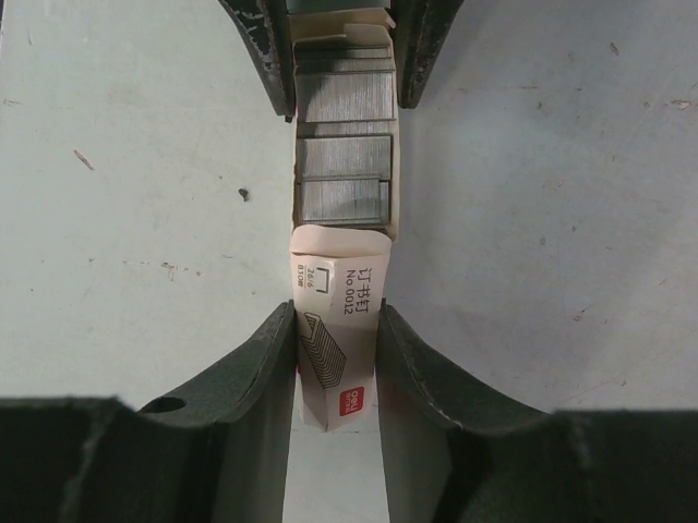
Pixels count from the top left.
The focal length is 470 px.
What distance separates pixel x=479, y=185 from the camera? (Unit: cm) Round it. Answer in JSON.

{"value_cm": 15}

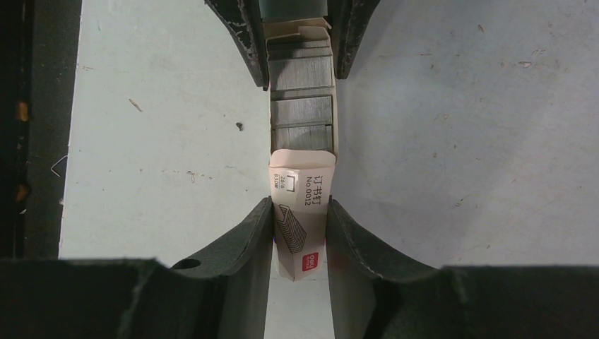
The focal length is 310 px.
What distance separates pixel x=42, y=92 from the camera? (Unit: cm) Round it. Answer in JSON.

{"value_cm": 14}

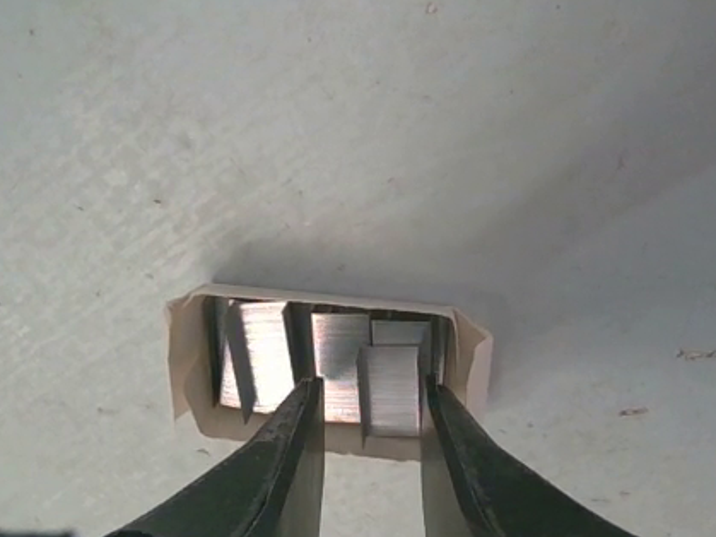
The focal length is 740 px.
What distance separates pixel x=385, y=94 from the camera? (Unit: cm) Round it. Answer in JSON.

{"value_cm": 14}

